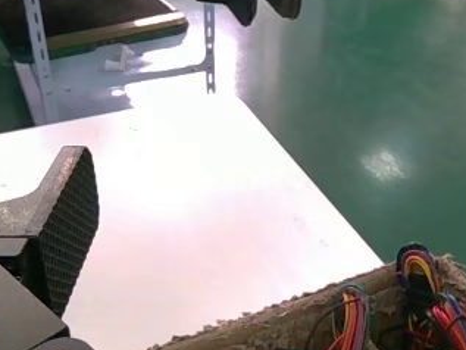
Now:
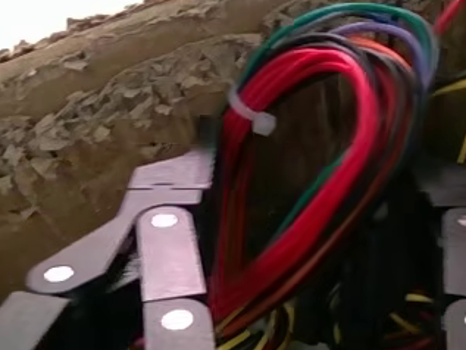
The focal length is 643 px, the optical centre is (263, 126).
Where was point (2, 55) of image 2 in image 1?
out of view
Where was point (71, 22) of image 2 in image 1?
[175, 338]
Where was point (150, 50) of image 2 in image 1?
out of view
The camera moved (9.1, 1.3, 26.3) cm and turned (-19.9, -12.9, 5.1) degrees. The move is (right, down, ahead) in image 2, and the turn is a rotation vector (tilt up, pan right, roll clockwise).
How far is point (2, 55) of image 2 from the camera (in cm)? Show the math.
Same point in image 1: out of view, so can't triangulate
Estimated depth ≈ 15.3 cm
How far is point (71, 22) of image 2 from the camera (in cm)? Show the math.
Same point in image 1: (175, 338)
Lens distortion: small
With the camera's turn undone = (175, 338) rotated by (19.9, 12.9, -5.1) degrees = (331, 107)
Parallax in x = 331 − 71 = 260 px
Pixels from centre = 331 − 263 = 68 px
Depth = (focal length × move right − pixels from centre × move ahead) ÷ parallax = (643 × 9.1 − 68 × 26.3) ÷ 260 = (5851.3 − 1788.4) ÷ 260 = 4062.9 ÷ 260 = 15.6 cm
